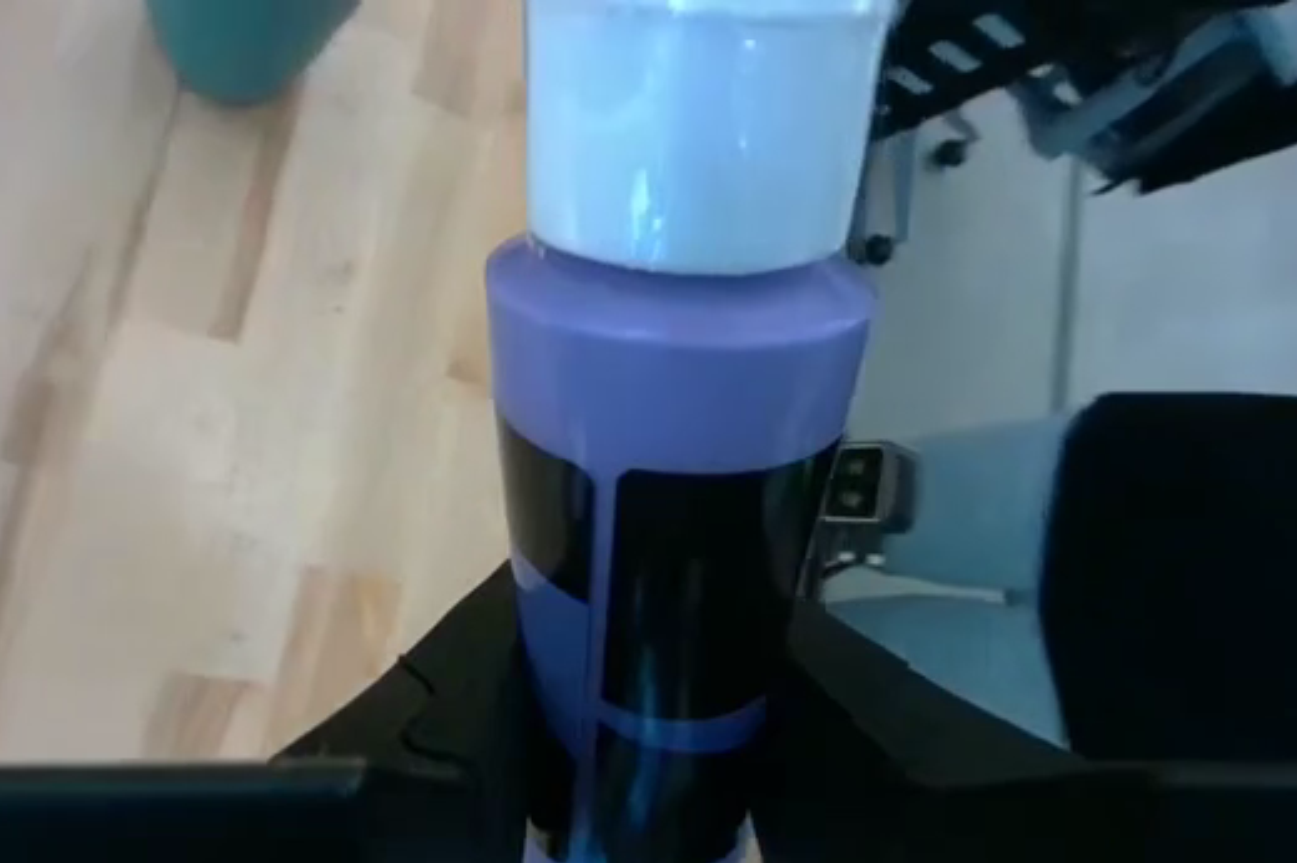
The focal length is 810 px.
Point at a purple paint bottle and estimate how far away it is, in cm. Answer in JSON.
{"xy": [677, 377], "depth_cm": 5.8}
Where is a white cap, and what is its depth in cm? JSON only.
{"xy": [699, 96], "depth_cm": 5.3}
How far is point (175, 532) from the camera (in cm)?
30.4
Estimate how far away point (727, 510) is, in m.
0.06
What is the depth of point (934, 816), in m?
0.05
